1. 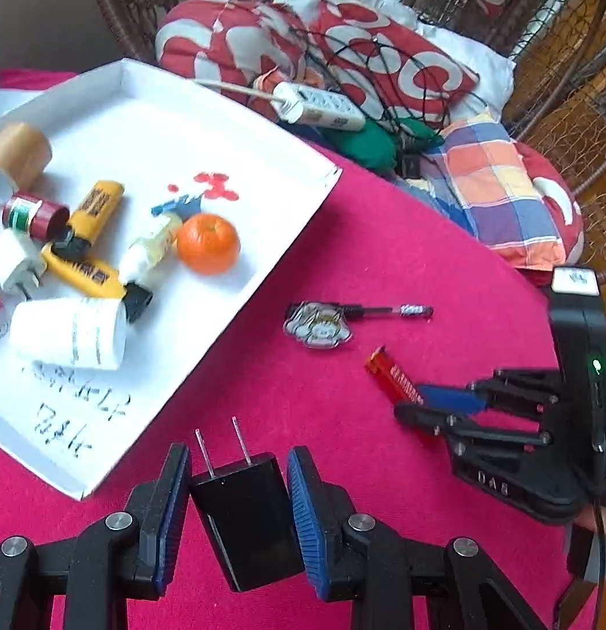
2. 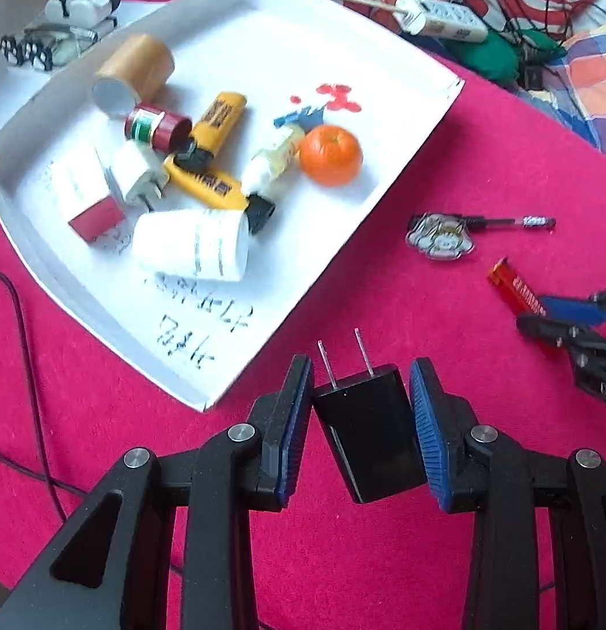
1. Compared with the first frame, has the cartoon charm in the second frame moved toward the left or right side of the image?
right
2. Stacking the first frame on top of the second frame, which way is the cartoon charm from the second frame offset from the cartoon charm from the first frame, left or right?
right
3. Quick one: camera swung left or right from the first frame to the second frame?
left
